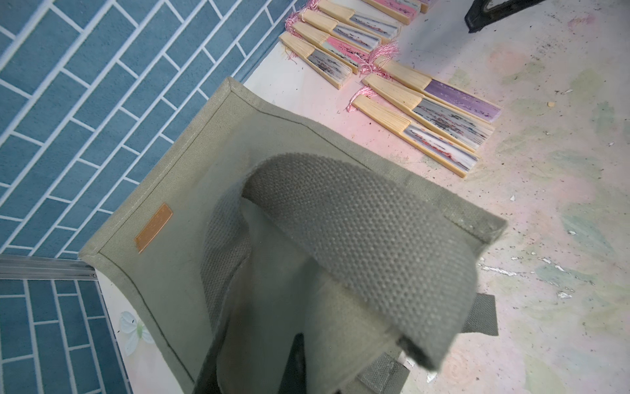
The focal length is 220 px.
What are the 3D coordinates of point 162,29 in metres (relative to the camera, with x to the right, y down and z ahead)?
(-0.255, -0.298, 0.387)

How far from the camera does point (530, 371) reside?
23.7 cm

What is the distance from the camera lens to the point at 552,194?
26.8cm

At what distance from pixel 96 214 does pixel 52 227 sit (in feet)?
0.239

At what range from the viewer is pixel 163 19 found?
37.9cm

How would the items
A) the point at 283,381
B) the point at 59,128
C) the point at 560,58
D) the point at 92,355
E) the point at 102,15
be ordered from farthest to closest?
1. the point at 92,355
2. the point at 59,128
3. the point at 102,15
4. the point at 560,58
5. the point at 283,381

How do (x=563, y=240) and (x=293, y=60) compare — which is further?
(x=293, y=60)

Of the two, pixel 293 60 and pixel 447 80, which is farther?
pixel 293 60

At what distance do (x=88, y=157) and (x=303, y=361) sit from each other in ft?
1.899

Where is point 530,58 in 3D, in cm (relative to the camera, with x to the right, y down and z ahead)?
(31.3, -20.2, 31.2)

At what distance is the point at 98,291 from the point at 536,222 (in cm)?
83.7

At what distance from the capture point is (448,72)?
0.346 metres

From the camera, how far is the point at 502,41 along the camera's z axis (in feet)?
1.086

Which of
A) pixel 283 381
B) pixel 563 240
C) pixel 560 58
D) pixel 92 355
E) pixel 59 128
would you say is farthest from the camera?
pixel 92 355

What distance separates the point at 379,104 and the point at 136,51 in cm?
42.8

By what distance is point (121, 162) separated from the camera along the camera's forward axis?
474mm

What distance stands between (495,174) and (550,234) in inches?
3.38

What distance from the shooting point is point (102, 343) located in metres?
0.467

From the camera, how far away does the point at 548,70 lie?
30.1cm

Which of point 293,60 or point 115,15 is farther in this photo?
point 293,60

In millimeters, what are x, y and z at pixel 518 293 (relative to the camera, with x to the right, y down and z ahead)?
(246, 89, 256)

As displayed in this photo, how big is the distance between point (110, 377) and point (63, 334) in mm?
125

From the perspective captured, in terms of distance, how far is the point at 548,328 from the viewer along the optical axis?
0.789 feet
